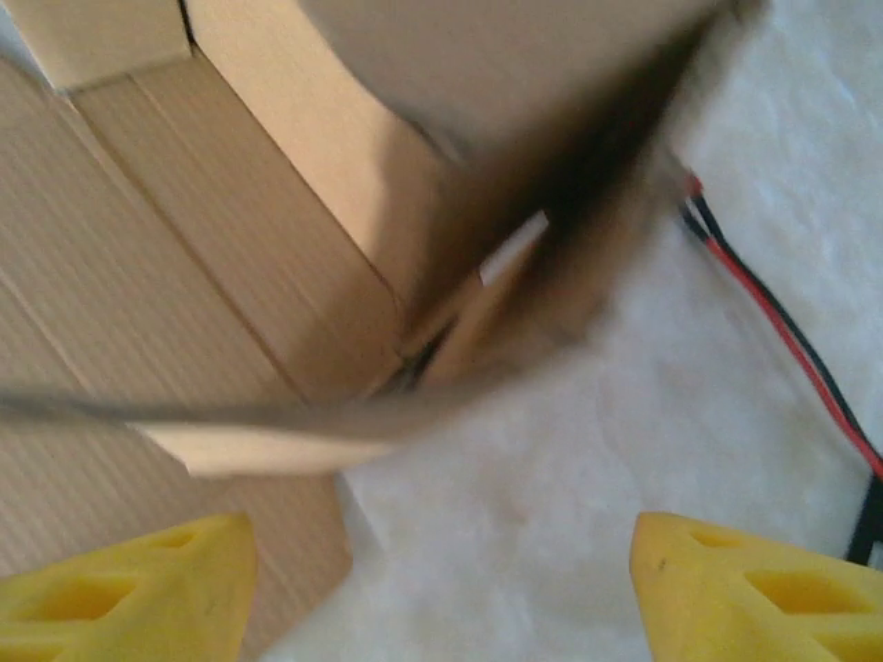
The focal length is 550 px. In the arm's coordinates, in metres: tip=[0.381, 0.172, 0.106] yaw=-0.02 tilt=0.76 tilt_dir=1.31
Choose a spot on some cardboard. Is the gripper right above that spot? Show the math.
Cardboard: pixel (84, 42)
Going straight down, the gripper lands at: (380, 519)
Gap right in the image ≈ -0.107 m
Gap up in the image ≈ 0.157 m
Image right, in the arm's axes = (cos(yaw), sin(yaw)) = (cos(-0.02), sin(-0.02)) = (1.000, -0.020)
Image up, in the arm's axes = (-sin(yaw), cos(yaw)) = (0.020, 1.000)
Move = gap right · image right + gap up · image up = -0.107 · (1.000, -0.020) + 0.157 · (0.020, 1.000) = (-0.104, 0.159) m
New position = tip + move = (0.381, 0.172) + (-0.104, 0.159) = (0.277, 0.331) m
Length of the move = √((-0.104)² + 0.159²) = 0.190 m
Lined up (within 0.02 m)? 0.190 ≥ 0.02, so no
